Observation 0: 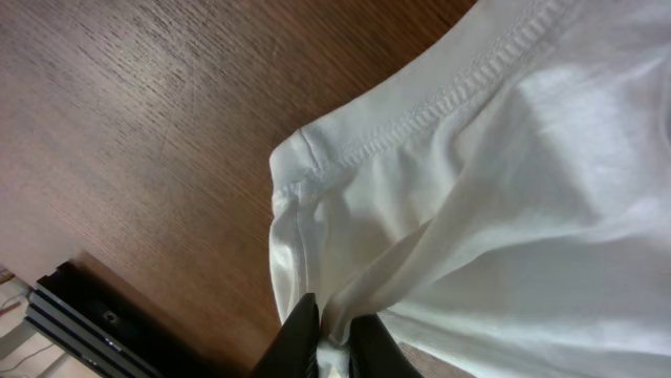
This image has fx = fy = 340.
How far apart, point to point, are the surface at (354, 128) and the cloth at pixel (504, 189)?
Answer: roughly 6.0 centimetres
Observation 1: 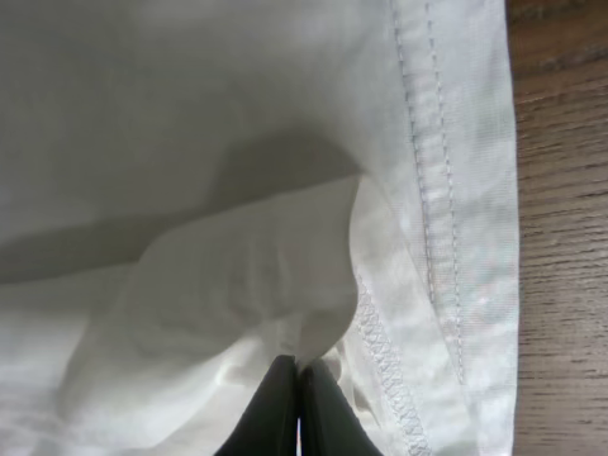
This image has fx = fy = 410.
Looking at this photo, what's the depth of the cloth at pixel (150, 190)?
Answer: roughly 11.2 centimetres
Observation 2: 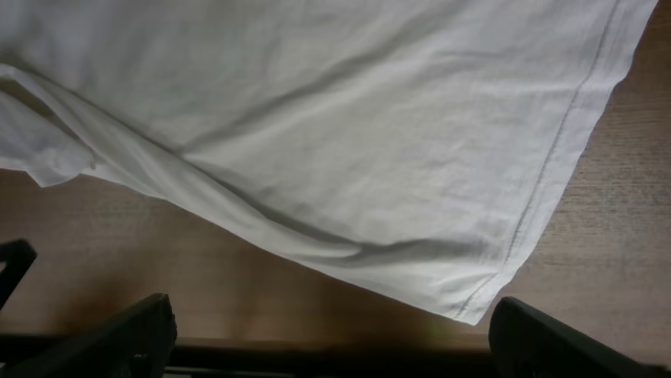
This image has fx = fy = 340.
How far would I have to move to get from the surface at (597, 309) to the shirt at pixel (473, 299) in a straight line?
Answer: roughly 9.9 centimetres
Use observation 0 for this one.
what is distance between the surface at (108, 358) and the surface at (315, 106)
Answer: roughly 23.1 centimetres
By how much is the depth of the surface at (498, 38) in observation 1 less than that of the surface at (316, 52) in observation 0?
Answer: 4.2 centimetres
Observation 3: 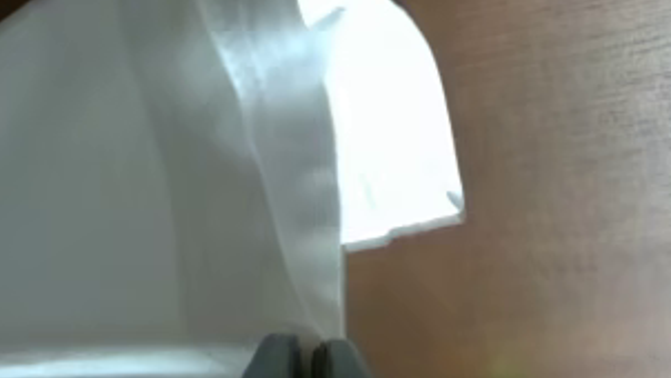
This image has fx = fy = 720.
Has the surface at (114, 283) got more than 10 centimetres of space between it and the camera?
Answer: yep
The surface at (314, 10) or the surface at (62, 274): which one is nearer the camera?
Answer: the surface at (314, 10)
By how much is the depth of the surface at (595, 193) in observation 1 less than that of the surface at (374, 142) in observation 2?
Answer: 15.6 centimetres
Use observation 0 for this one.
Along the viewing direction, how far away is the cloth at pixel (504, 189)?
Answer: roughly 12.6 centimetres
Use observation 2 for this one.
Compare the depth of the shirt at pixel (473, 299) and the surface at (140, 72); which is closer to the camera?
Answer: the surface at (140, 72)
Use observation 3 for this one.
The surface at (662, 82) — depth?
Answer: roughly 21.5 centimetres
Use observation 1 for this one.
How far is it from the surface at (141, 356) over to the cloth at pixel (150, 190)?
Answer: roughly 5.7 centimetres
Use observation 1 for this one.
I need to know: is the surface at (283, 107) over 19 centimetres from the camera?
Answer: nope
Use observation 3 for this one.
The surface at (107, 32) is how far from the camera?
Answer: roughly 20.3 centimetres
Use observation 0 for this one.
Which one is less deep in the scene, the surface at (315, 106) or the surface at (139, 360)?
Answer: the surface at (315, 106)
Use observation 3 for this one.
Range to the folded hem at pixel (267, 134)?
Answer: roughly 20.7 centimetres
